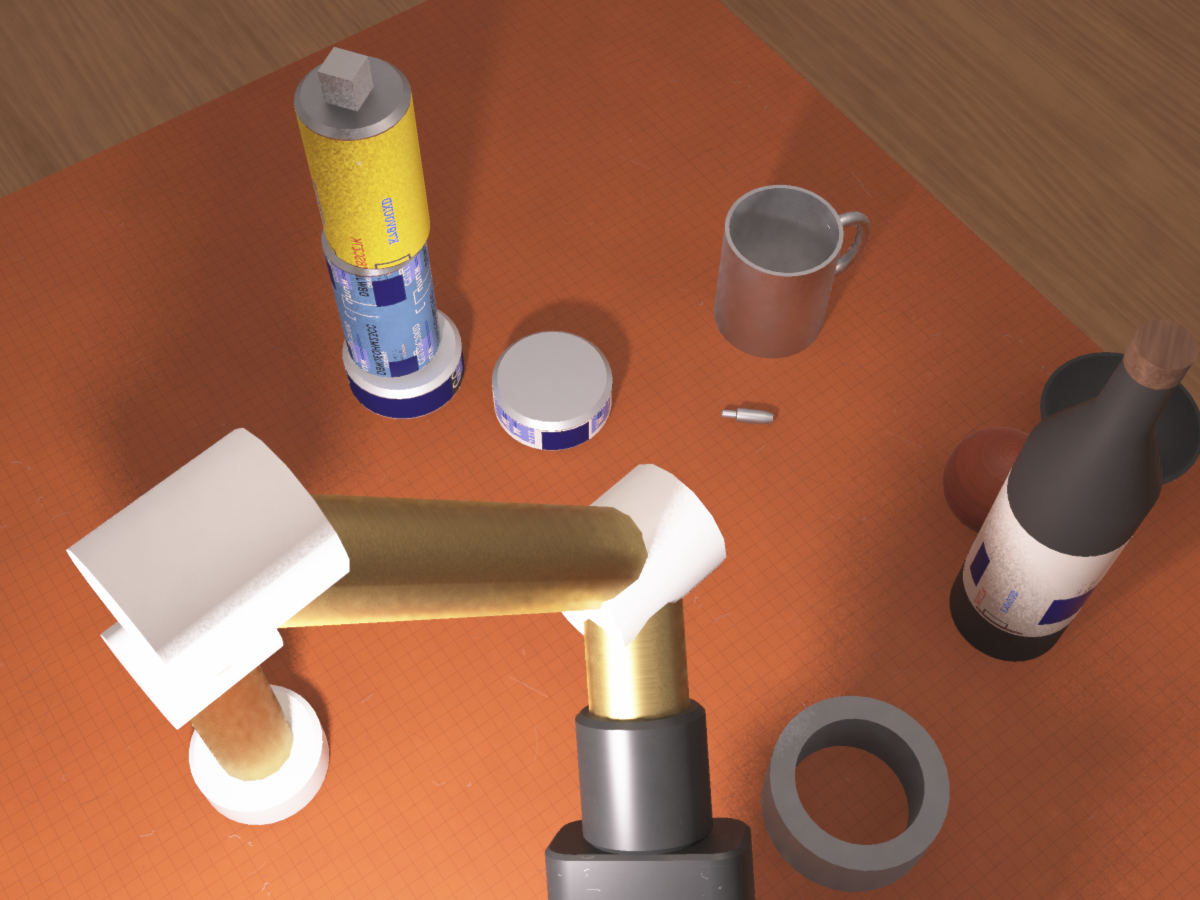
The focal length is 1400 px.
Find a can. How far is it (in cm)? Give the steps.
Pixel: (366, 169)
Edges: (310, 172), (419, 155)
Span in pixels = sqrt((419 - 310)^2 + (172 - 155)^2) = 110 px
Actual span ≈ 6.3 cm
Depth = focal length * actual span / span in pixels = 1400 * 6.3 / 110 = 80.2 cm
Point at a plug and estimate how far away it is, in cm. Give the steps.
Pixel: (749, 416)
Edges: (721, 413), (772, 418)
Span in pixels = sqrt((772 - 721)^2 + (418 - 413)^2) = 51 px
Actual span ≈ 3.6 cm
Depth = focal length * actual span / span in pixels = 1400 * 3.6 / 51 = 98.8 cm
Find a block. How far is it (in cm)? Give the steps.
Pixel: (345, 79)
Edges: (318, 71), (372, 86)
Span in pixels = sqrt((372 - 318)^2 + (86 - 71)^2) = 56 px
Actual span ≈ 3.1 cm
Depth = focal length * actual span / span in pixels = 1400 * 3.1 / 56 = 77.5 cm
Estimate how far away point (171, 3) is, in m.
2.336
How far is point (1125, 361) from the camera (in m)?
0.690
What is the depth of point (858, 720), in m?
0.845
